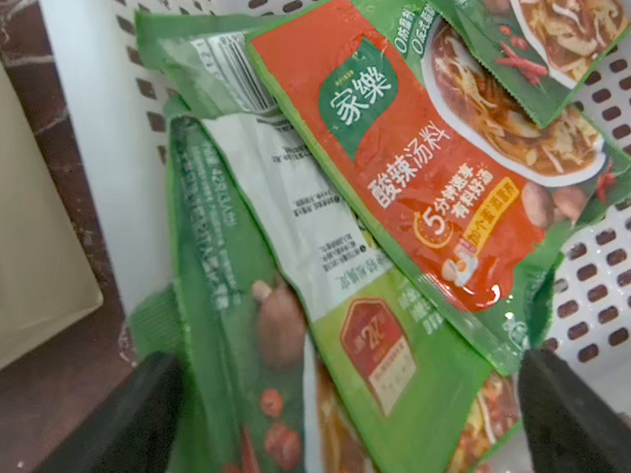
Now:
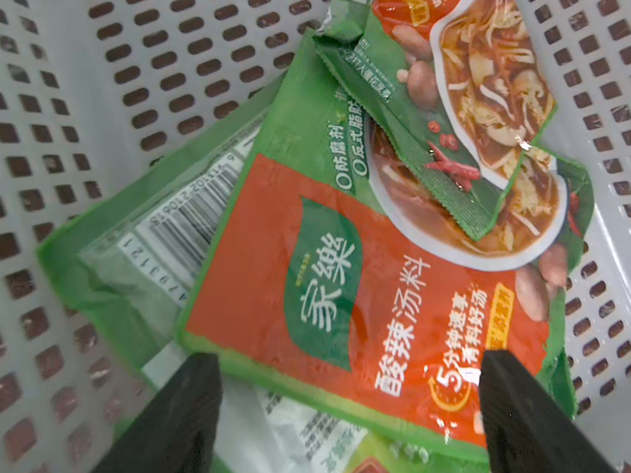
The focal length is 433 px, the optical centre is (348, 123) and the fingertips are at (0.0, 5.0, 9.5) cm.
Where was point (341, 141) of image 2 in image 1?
[409, 21]
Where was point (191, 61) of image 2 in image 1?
out of view
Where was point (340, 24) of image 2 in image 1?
out of view
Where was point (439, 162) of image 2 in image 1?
[508, 58]
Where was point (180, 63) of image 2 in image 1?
out of view
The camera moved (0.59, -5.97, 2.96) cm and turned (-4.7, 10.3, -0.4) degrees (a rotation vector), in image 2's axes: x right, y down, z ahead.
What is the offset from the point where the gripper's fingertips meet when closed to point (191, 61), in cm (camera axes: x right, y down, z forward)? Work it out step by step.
Same point in image 1: out of view, so can't triangulate
Depth ≈ 18.7 cm
Right of the camera ≈ -6.8 cm
Down from the camera ≈ -2.5 cm
From the fingertips = (right, down, depth) - fingertips = (-6.8, -2.5, 18.7) - (0.0, 5.0, 9.5) = (-6.8, -7.5, 9.2) cm
Would closing now pinch that exact spot? no
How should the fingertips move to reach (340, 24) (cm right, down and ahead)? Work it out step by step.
Same point in image 1: out of view, so can't triangulate
Depth ≈ 17.7 cm
Right of the camera ≈ -0.3 cm
Down from the camera ≈ -3.8 cm
From the fingertips = (right, down, depth) - fingertips = (-0.3, -3.8, 17.7) - (0.0, 5.0, 9.5) = (-0.3, -8.8, 8.2) cm
Would closing now pinch that exact spot? no
